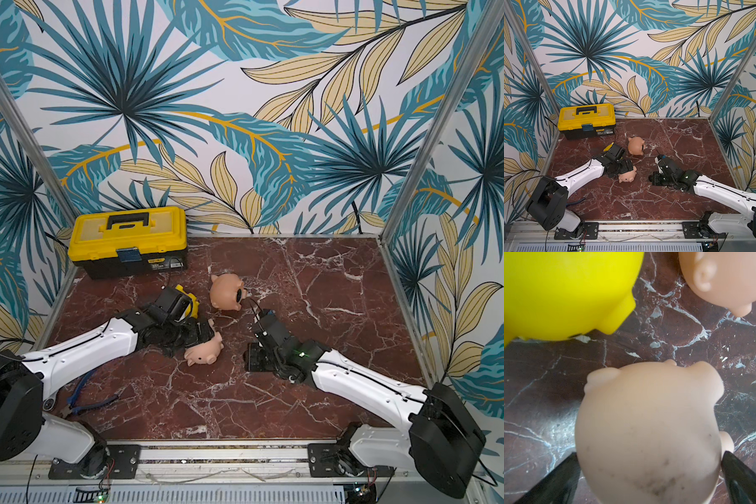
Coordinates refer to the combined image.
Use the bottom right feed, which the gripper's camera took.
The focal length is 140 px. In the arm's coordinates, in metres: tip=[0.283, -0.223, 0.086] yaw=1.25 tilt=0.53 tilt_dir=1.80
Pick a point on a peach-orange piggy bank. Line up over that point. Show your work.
Peach-orange piggy bank: pixel (754, 274)
Where the gripper would land: (650, 457)
Error right in the picture: about 0.079 m
Error up in the picture: about 0.116 m
Picture right, in the arm's axes = (cos(yaw), sin(yaw)) = (cos(1.25), sin(1.25)) = (0.315, 0.949)
Picture up, in the arm's axes = (-sin(yaw), cos(yaw)) = (-0.949, 0.315)
Move = error right * picture right + error up * picture up = 0.079 * (0.315, 0.949) + 0.116 * (-0.949, 0.315) = (-0.085, 0.112) m
Target = tip + move = (0.283, -0.223) + (-0.085, 0.112) = (0.198, -0.111) m
Distance to move = sqrt((-0.085)^2 + 0.112^2) = 0.141 m
Already lined up (within 0.02 m)? 0.141 >= 0.02, so no
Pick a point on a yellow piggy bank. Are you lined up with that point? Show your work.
Yellow piggy bank: pixel (536, 295)
Where the gripper would land: (650, 457)
Error right in the picture: about -0.048 m
Error up in the picture: about 0.085 m
Picture right, in the arm's axes = (cos(yaw), sin(yaw)) = (cos(1.25), sin(1.25)) = (0.315, 0.949)
Picture up, in the arm's axes = (-sin(yaw), cos(yaw)) = (-0.949, 0.315)
Move = error right * picture right + error up * picture up = -0.048 * (0.315, 0.949) + 0.085 * (-0.949, 0.315) = (-0.096, -0.019) m
Target = tip + move = (0.283, -0.223) + (-0.096, -0.019) = (0.187, -0.242) m
Distance to move = sqrt((-0.096)^2 + (-0.019)^2) = 0.098 m
Lined up (within 0.02 m)? 0.098 >= 0.02, so no
